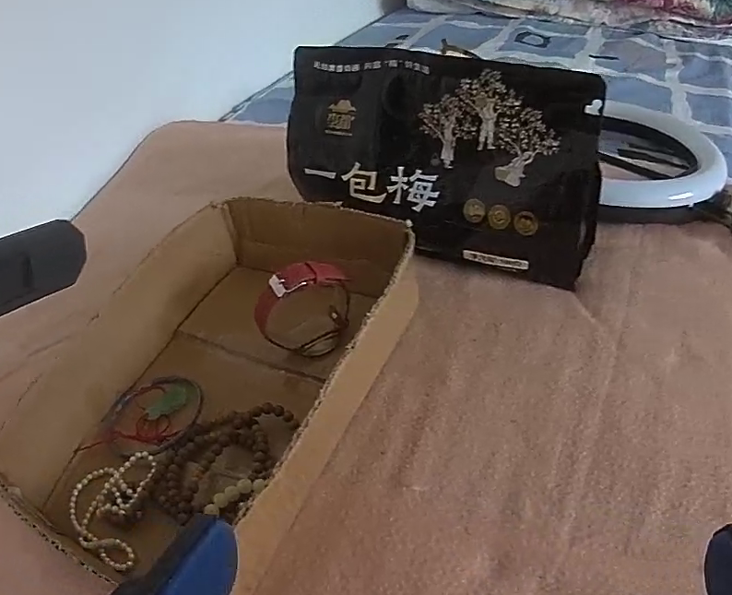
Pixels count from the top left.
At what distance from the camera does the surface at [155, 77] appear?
~637 mm
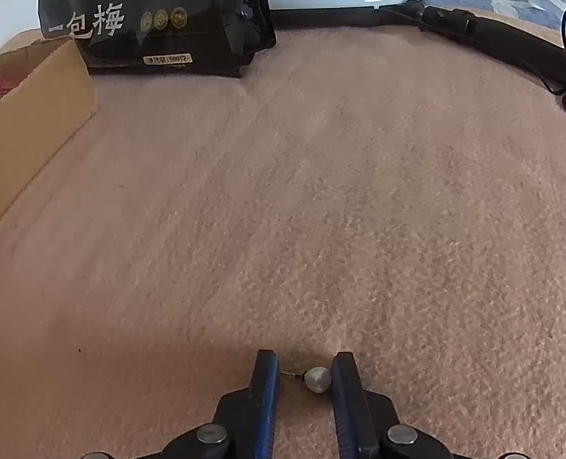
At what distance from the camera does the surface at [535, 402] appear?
~100 mm
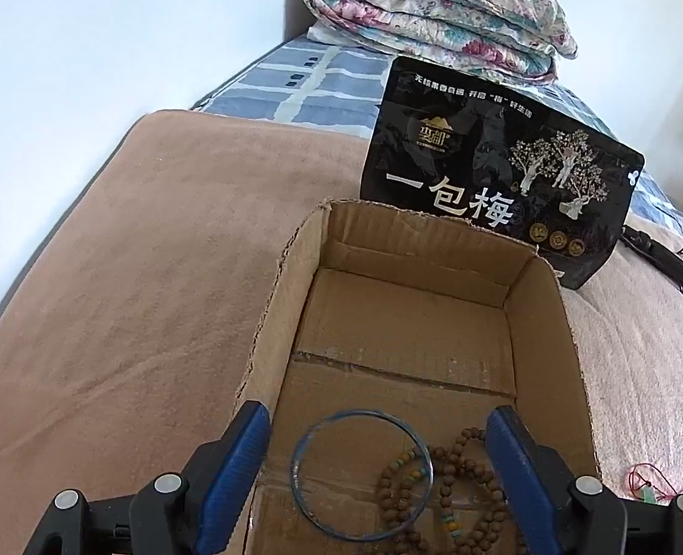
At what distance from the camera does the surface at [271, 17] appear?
~723 mm
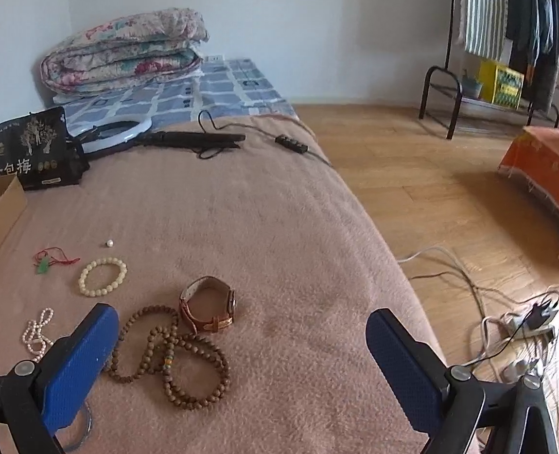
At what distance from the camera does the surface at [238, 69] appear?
~1227 mm
